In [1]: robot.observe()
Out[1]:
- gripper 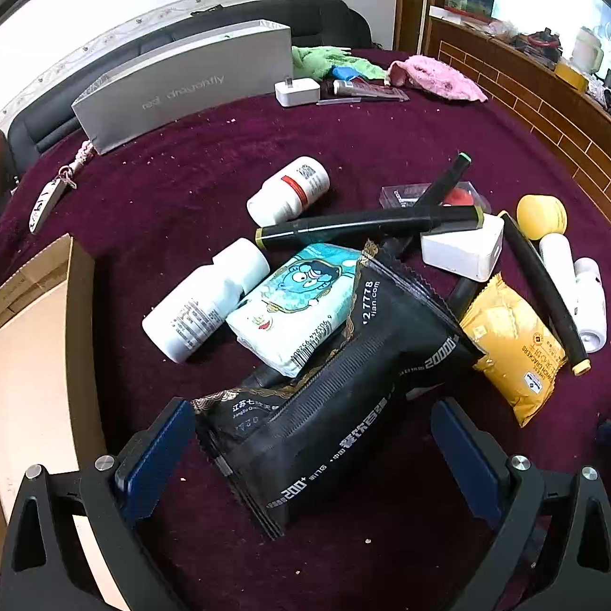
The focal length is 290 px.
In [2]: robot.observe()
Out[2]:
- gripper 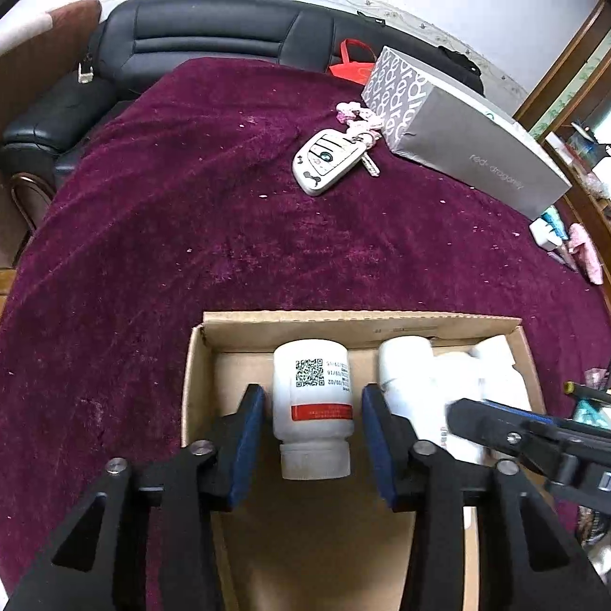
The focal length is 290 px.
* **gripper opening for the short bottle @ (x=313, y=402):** 0.031 metres.
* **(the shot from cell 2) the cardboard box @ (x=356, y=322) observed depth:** 0.125 metres.
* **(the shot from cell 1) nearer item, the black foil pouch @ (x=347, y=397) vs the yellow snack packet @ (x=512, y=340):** The black foil pouch.
